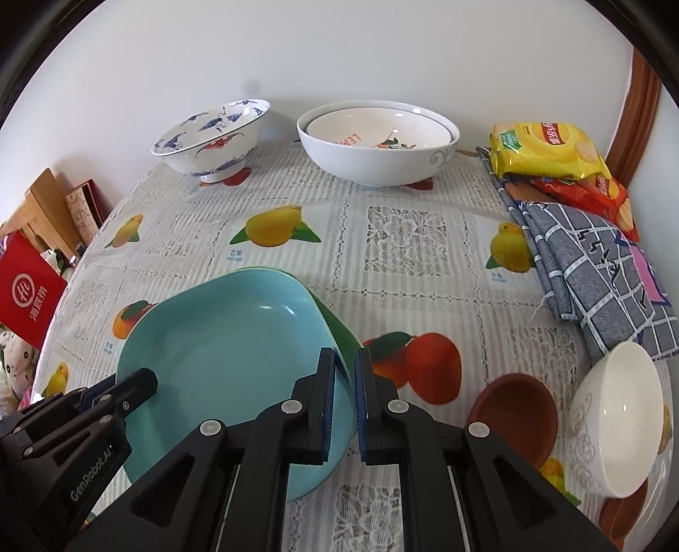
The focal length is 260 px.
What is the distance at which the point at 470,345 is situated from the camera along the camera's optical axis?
0.586ft

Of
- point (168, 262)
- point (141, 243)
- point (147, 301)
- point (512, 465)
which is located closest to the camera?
point (512, 465)

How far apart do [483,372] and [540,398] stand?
0.05m

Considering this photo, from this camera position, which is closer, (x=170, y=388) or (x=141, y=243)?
(x=170, y=388)

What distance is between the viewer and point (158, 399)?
0.13 metres

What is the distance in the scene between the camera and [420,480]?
4.5 centimetres

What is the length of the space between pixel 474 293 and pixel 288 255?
0.548 feet

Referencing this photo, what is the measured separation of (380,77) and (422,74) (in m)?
0.07

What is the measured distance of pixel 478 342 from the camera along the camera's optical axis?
17.9 centimetres

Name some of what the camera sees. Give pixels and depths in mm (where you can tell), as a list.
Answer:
- large white bowl (377, 145)
- tilted white bowl (615, 420)
- green plate (339, 331)
- checked cloth (594, 276)
- brown bowl (516, 408): 130 mm

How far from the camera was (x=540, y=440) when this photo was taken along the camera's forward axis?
112 millimetres

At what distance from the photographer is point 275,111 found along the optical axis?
0.35m

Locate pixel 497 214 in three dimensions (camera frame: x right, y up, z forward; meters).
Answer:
(0.181, 0.089, 0.265)

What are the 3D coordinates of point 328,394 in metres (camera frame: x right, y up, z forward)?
(-0.005, -0.035, 0.084)

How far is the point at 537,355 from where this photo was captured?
0.554ft

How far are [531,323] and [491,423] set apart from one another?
10.6 cm

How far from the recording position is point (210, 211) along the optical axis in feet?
0.91

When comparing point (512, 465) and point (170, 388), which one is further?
point (170, 388)
